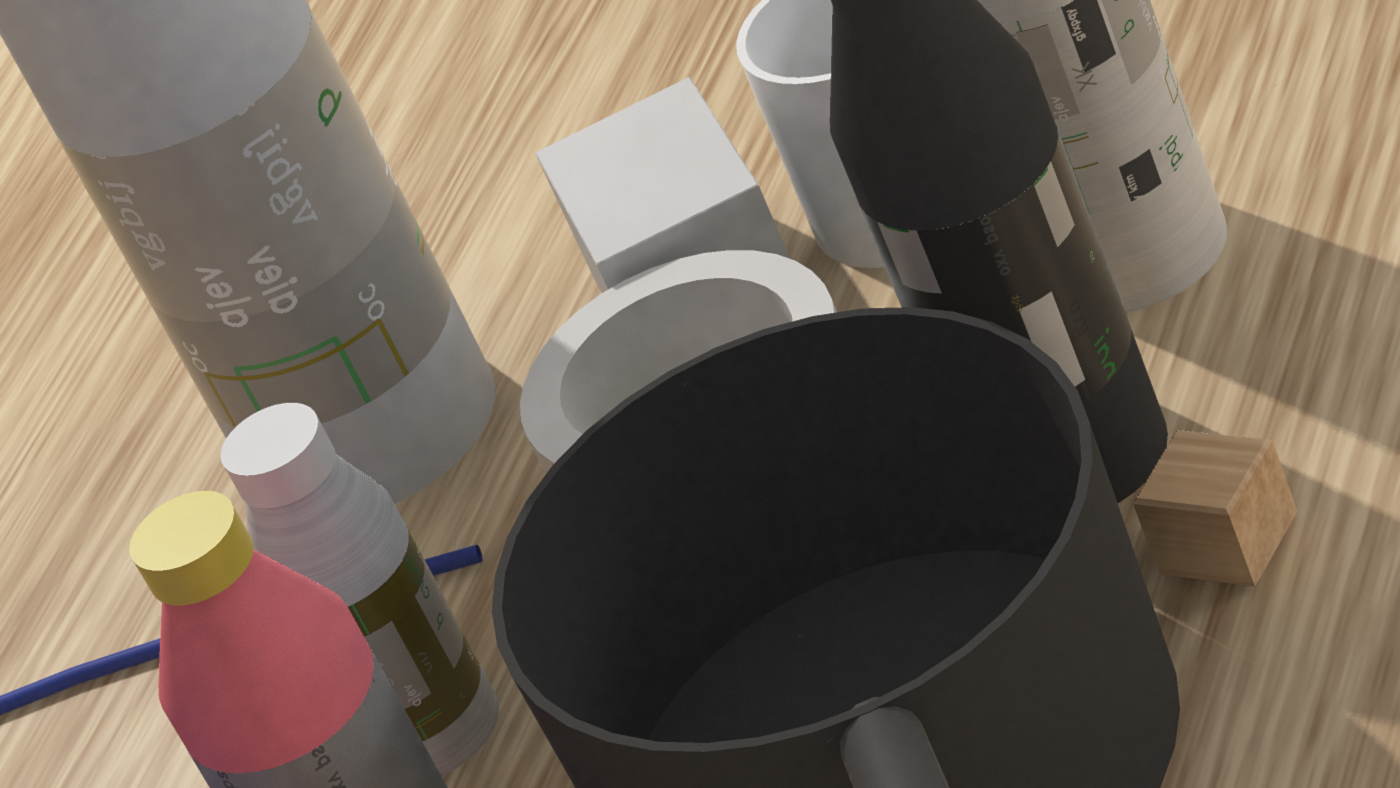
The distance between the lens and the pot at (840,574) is 120.7 centimetres.
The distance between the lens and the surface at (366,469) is 130.8 centimetres.
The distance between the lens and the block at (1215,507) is 113.3 centimetres.
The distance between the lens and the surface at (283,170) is 124.4 centimetres.
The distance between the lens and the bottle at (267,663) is 107.6 centimetres.
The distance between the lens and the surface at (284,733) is 108.2 centimetres.
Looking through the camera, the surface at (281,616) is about 107.9 centimetres away.
